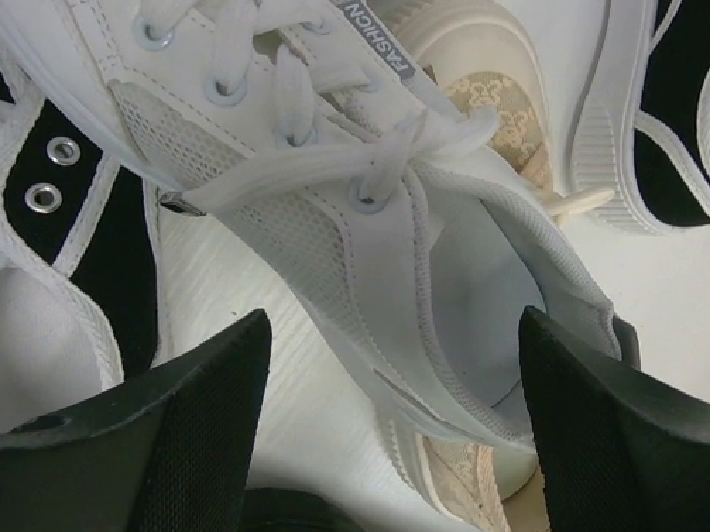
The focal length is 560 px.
**Question:** What's the distance from my viewpoint to the surface at (308,419)? Roughly is fine. Tell me briefly.
**Answer:** The surface at (308,419) sits about 282 mm away.

**Question:** Let me check the distance from the surface at (640,463) to the cream shoe at pixel (487,79). Roughly is fine. Tell me briefly.
**Answer:** About 175 mm apart.

**Question:** How far away does the white sneaker at pixel (360,178) sit from the point where this was shot? Roughly is fine. Tell me briefly.
**Answer:** Around 124 mm.

**Question:** Depth difference? the surface at (355,488) vs. the surface at (640,463). Roughly is fine. Tell me briefly.
**Answer:** 231 mm more distance.

